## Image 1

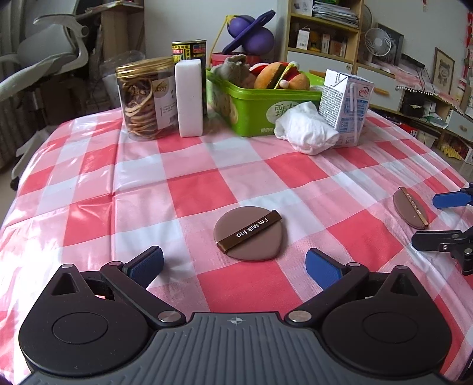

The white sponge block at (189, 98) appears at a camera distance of 252 millimetres.
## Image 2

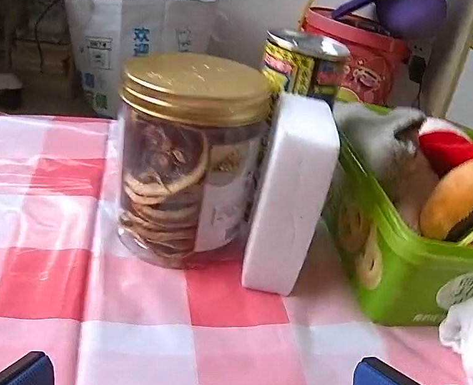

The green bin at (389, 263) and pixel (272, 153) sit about 90 millimetres from each other.
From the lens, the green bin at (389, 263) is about 250 millimetres away.
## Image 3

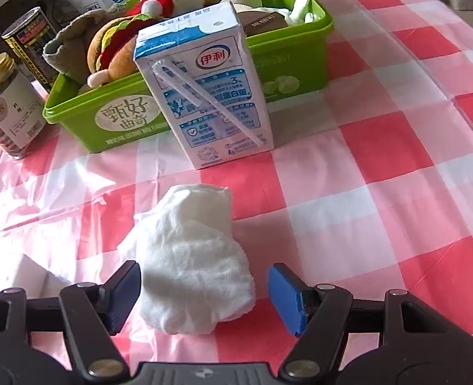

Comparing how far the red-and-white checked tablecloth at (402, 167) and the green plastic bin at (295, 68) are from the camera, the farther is the green plastic bin.
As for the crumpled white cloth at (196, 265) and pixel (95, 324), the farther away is the crumpled white cloth at (196, 265).
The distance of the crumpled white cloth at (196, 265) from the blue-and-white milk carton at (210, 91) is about 111 millimetres.
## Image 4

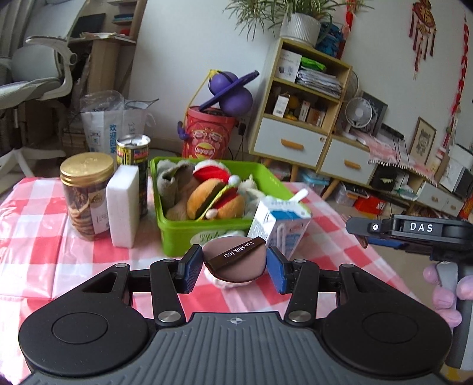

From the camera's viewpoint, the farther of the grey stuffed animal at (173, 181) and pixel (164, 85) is pixel (164, 85).
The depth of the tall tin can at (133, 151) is 289 millimetres.
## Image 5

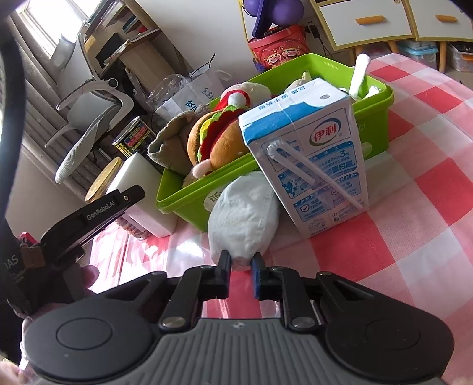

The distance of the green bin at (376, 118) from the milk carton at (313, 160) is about 96 millimetres.
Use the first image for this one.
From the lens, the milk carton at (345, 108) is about 247 millimetres away.
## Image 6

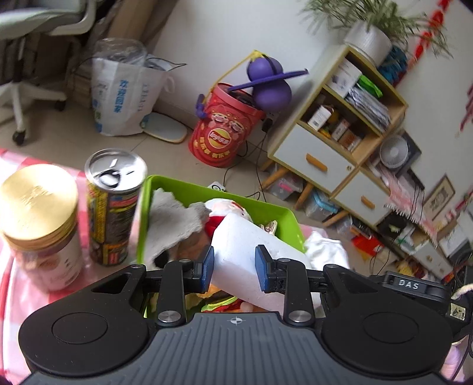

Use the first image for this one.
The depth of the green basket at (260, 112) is 271 millimetres.
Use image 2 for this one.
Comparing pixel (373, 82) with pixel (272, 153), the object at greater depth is pixel (373, 82).
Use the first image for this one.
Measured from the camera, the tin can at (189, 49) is 265 millimetres away.
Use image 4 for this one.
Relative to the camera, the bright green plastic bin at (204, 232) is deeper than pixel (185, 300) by 42 millimetres.
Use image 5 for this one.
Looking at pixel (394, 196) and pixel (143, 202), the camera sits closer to pixel (394, 196).
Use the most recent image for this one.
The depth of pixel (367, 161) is 1096 millimetres.
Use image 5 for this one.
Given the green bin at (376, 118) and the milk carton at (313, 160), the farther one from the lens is the green bin.
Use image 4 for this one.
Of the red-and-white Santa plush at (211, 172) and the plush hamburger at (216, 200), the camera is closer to the plush hamburger.
